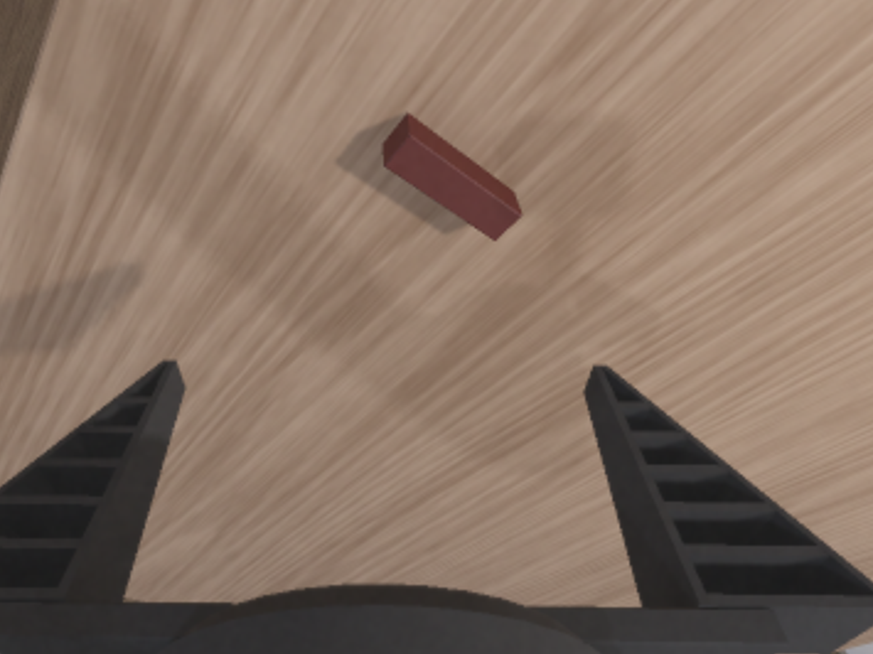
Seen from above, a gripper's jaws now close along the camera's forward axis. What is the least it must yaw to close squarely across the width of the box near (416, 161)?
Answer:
Approx. 41°.
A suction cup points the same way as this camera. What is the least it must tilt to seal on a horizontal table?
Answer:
Approx. 45°.
